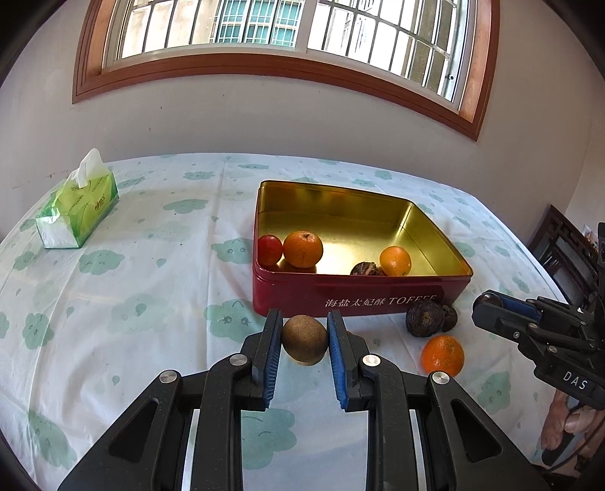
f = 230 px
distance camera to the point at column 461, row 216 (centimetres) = 50.2
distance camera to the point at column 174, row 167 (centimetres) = 42.4
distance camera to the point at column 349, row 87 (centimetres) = 55.6
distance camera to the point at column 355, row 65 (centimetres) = 58.2
